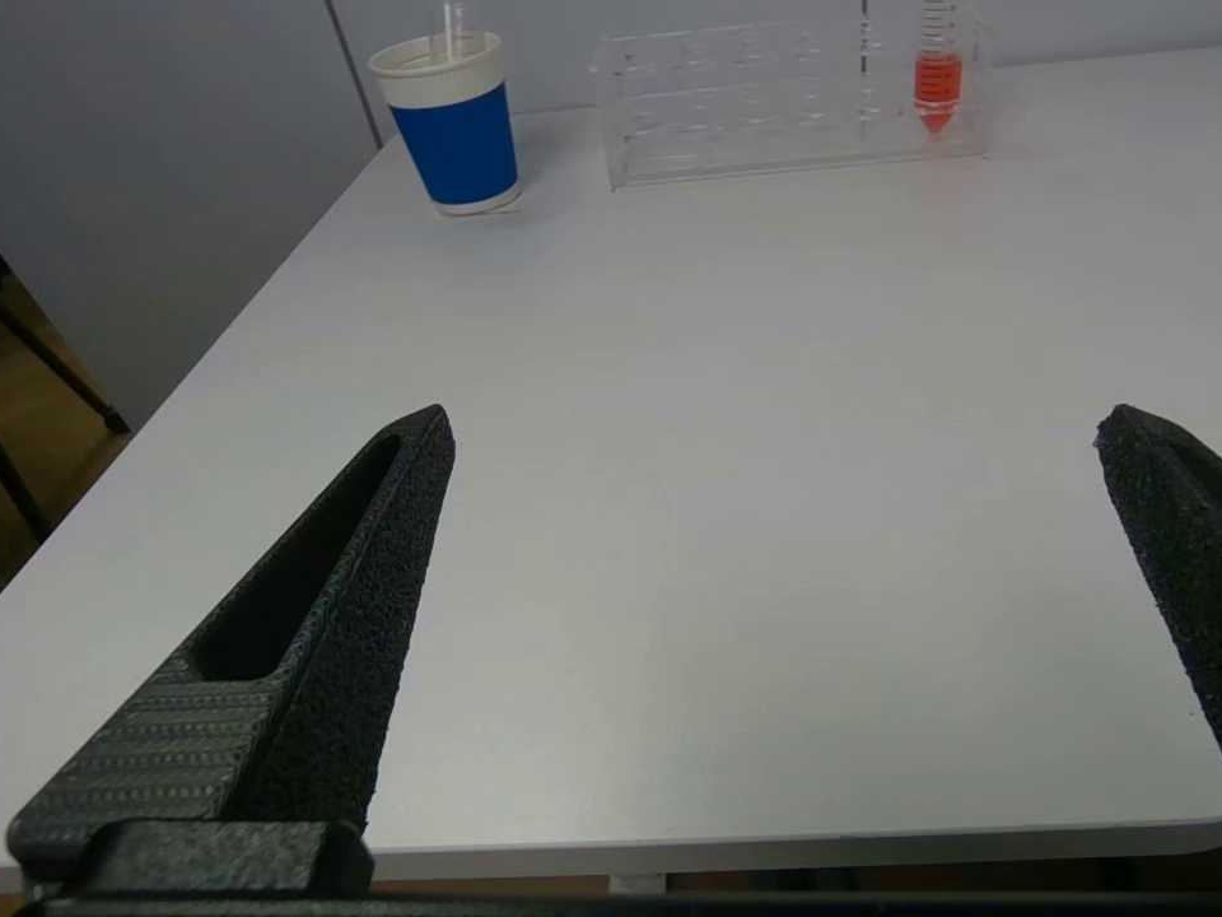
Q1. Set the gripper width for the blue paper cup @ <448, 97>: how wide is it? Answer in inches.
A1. 2.5 in

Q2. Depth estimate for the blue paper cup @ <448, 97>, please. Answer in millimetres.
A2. 478 mm

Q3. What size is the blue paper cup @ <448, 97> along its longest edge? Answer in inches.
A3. 3.6 in

